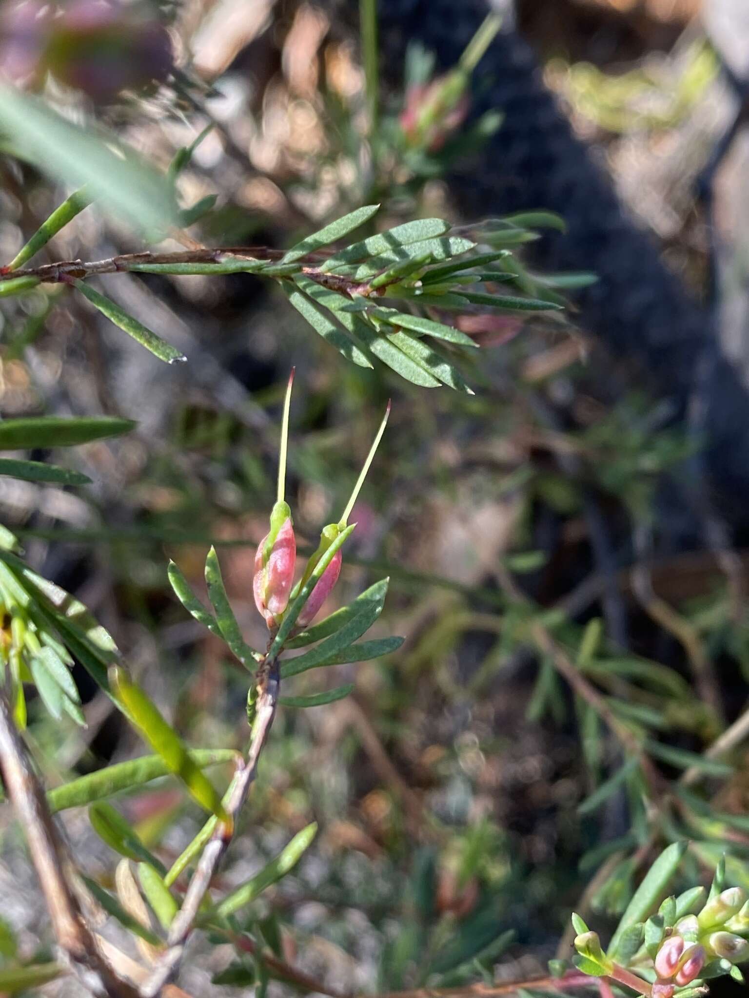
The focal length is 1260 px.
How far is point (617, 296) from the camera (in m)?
0.220
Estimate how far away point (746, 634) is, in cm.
19.5
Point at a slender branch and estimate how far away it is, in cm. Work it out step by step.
Pixel: (578, 680)
Edges: (496, 568), (658, 783)
Size in the image = √((658 - 496)² + (783 - 568)²) = 269 px
Real size ≈ 3.4 cm
Depth = focal length · real size / size in the image = 1260 · 3.4 / 269 = 15.9 cm
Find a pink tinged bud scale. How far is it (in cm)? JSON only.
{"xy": [275, 565], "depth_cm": 9.6}
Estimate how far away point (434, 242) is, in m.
0.102
